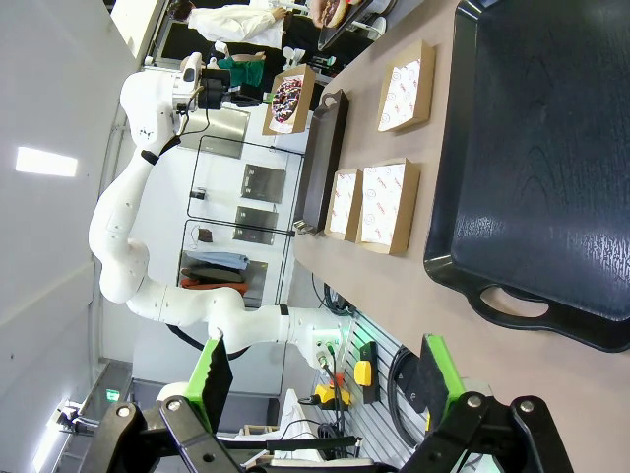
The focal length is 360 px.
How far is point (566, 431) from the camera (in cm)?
20.7
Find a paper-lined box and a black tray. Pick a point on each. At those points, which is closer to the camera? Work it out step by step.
Paper-lined box: pixel (346, 197), depth ≈ 73.3 cm
Black tray: pixel (530, 221), depth ≈ 29.3 cm
Comparison: 29.3 < 73.3
Closer: black tray
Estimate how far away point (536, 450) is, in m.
0.067
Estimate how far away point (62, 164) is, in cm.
242.6
